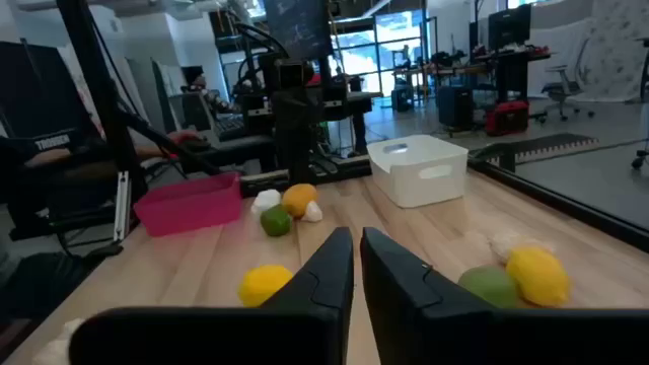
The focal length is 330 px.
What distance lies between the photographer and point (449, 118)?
14.559ft

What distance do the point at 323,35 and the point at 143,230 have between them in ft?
2.55

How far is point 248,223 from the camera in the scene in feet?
2.01

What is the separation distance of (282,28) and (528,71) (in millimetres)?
4487

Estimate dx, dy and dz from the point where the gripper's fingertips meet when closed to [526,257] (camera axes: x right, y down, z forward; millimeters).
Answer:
(186, 53, 215)

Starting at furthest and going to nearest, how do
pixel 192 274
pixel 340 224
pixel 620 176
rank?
1. pixel 620 176
2. pixel 340 224
3. pixel 192 274

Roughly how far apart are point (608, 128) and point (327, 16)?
12.777 feet

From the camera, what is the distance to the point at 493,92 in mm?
4396

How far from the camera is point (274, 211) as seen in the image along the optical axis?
549mm

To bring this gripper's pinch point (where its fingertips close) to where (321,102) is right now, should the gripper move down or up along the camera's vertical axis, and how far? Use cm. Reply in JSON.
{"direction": "up", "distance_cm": 16.4}

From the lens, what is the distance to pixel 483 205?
1.773 ft

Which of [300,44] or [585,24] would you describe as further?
[585,24]

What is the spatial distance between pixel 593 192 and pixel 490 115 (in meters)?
1.92

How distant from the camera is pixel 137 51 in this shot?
179.51 inches

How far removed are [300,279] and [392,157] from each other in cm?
67.1

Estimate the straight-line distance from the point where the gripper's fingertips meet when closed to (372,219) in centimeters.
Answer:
44.9

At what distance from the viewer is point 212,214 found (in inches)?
24.41

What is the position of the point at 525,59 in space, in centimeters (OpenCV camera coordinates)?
(240.6, -153.1, 398.1)

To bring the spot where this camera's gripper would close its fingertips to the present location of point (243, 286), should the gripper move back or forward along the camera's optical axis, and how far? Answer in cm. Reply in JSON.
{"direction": "forward", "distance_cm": 25.1}

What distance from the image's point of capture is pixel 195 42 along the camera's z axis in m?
4.79

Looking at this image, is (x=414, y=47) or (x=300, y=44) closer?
(x=300, y=44)

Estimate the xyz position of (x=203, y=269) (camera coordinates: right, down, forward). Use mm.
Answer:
(-182, 123, 478)

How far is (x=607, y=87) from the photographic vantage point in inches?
161.90

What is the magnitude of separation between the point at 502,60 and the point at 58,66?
501.2 centimetres

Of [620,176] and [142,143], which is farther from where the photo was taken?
[620,176]

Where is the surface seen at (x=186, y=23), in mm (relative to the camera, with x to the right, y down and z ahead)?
(-2045, -2315, 4697)

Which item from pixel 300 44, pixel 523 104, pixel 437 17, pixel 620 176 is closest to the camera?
pixel 300 44
